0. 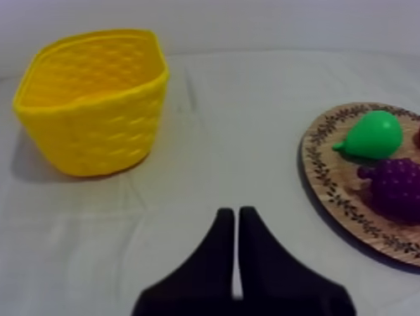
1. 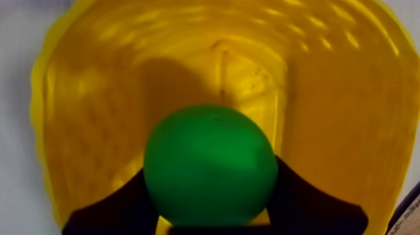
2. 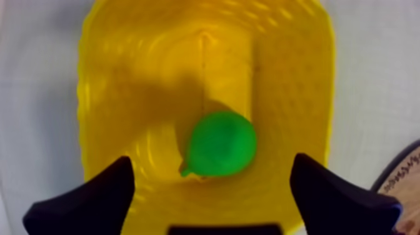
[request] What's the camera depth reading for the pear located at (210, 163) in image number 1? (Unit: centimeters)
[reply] The depth of the pear located at (210, 163) in image number 1 is 9.6 cm.
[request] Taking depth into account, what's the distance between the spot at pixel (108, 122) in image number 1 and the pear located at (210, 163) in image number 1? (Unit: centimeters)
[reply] The segment joining the spot at pixel (108, 122) in image number 1 and the pear located at (210, 163) in image number 1 has a length of 7.9 cm.
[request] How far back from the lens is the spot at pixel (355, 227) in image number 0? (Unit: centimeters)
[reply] The depth of the spot at pixel (355, 227) in image number 0 is 32.4 cm.
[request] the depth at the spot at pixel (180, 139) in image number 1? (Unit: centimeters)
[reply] From where the picture was taken, the spot at pixel (180, 139) in image number 1 is about 10.1 cm away.
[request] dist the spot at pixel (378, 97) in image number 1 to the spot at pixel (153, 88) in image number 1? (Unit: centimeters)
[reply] Going straight from the spot at pixel (378, 97) in image number 1 to the spot at pixel (153, 88) in image number 1 covers 15.8 cm.
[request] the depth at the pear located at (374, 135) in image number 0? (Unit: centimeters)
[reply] The camera depth at the pear located at (374, 135) in image number 0 is 39.2 cm.
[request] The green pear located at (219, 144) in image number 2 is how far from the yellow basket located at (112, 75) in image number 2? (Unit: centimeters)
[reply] The yellow basket located at (112, 75) in image number 2 and the green pear located at (219, 144) in image number 2 are 13.5 cm apart.
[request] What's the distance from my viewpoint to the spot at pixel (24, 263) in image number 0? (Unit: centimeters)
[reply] Along the camera's viewing axis, the spot at pixel (24, 263) in image number 0 is 30.3 cm out.
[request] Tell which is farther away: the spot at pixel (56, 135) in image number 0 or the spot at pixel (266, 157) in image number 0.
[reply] Depth comparison of the spot at pixel (56, 135) in image number 0 and the spot at pixel (266, 157) in image number 0: the farther is the spot at pixel (266, 157) in image number 0.
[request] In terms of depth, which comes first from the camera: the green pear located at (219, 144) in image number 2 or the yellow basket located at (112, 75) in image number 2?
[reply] Comparing how far the green pear located at (219, 144) in image number 2 and the yellow basket located at (112, 75) in image number 2 are from the camera, the nearer is the yellow basket.
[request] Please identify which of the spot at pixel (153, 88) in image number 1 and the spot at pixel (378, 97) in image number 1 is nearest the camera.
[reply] When the spot at pixel (153, 88) in image number 1 and the spot at pixel (378, 97) in image number 1 are compared by distance to the camera, the closer is the spot at pixel (378, 97) in image number 1.
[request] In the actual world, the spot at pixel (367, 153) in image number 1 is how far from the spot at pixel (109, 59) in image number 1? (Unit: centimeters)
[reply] The spot at pixel (367, 153) in image number 1 and the spot at pixel (109, 59) in image number 1 are 16.9 cm apart.
